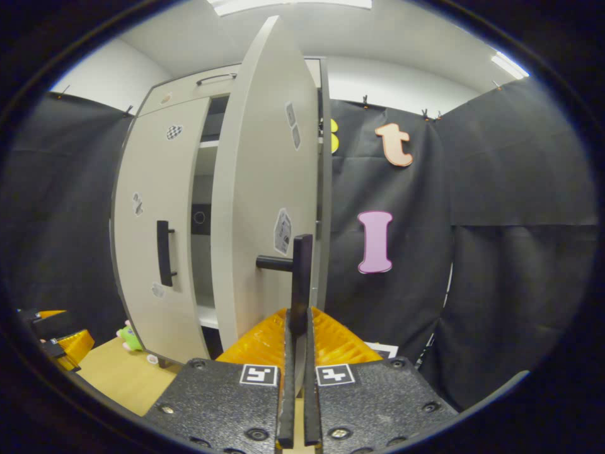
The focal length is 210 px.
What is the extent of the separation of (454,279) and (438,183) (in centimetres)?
52.0

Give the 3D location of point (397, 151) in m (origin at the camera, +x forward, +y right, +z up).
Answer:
(0.817, 0.430, 0.395)

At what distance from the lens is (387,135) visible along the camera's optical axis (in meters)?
0.82

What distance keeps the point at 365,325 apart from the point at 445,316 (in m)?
0.47

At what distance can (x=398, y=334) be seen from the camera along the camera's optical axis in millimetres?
805

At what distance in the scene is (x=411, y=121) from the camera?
32.06 inches

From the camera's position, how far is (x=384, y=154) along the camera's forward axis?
2.678ft

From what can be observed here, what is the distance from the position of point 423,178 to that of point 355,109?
477mm

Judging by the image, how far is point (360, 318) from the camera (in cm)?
77.3

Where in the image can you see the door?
[261,208]

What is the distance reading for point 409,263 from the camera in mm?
808

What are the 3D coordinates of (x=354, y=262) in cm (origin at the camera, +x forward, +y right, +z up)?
(76.8, 20.1, -15.0)

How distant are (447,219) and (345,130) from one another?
25.36 inches

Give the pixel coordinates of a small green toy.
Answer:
[128,335]

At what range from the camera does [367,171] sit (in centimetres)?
78.7

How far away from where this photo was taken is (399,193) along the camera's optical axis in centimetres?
80.3
